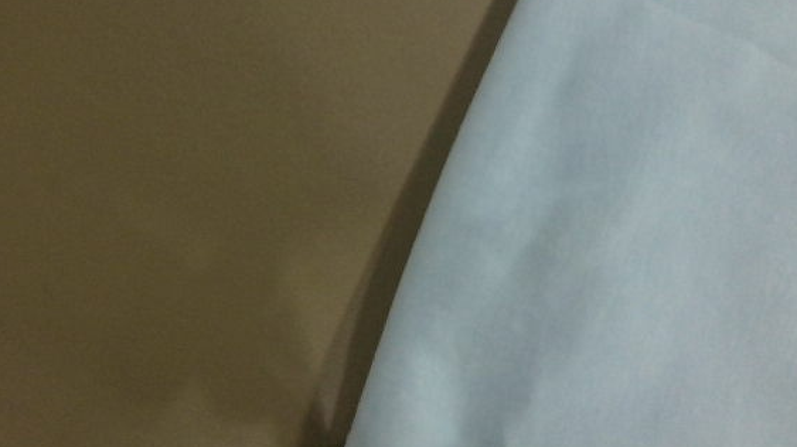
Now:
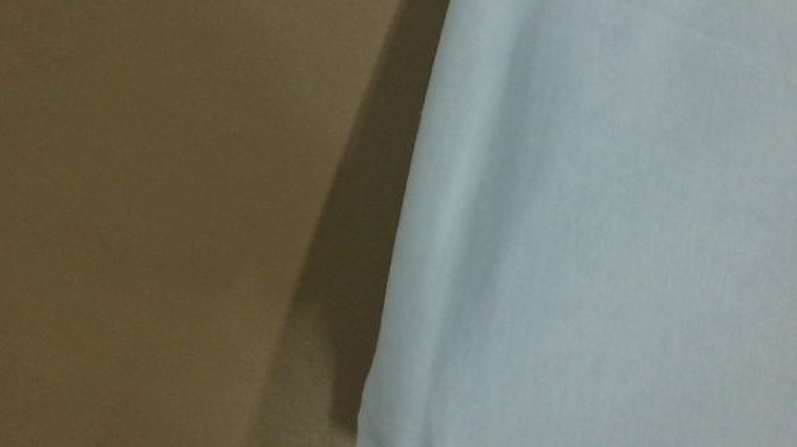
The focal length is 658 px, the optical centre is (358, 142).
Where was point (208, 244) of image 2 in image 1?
[178, 293]
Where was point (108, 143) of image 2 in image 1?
[70, 166]
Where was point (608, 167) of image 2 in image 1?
[640, 245]
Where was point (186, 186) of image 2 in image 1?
[158, 223]
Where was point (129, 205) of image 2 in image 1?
[89, 241]
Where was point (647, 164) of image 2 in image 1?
[682, 245]
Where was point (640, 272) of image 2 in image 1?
[662, 364]
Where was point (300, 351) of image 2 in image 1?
[273, 426]
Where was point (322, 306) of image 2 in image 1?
[303, 375]
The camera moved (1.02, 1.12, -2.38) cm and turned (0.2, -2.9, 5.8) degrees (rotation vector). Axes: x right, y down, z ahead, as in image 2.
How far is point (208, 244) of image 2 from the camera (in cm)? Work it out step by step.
Match in image 1: (178, 293)
Lens distortion: small
With the camera's turn undone = (178, 293) rotated by (-0.2, 2.9, -5.8) degrees = (229, 309)
Shift in y = 309 - 244 = 65 px
Pixels from centre = 309 - 142 = 167 px
Depth = (focal length * move down - pixels from centre * move ahead) / shift = (658 * 1.12 - 167 * (-2.38)) / 65 = (736.96 - (-397.46)) / 65 = 1134.42 / 65 = 17.5 cm
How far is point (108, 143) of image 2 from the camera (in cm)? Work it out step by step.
Match in image 1: (70, 166)
Lens distortion: small
With the camera's turn undone = (70, 166) rotated by (-0.2, 2.9, -5.8) degrees = (113, 195)
Shift in y = 195 - 143 = 52 px
Pixels from centre = 195 - 142 = 53 px
Depth = (focal length * move down - pixels from centre * move ahead) / shift = (658 * 1.12 - 53 * (-2.38)) / 52 = (736.96 - (-126.14)) / 52 = 863.1 / 52 = 16.6 cm
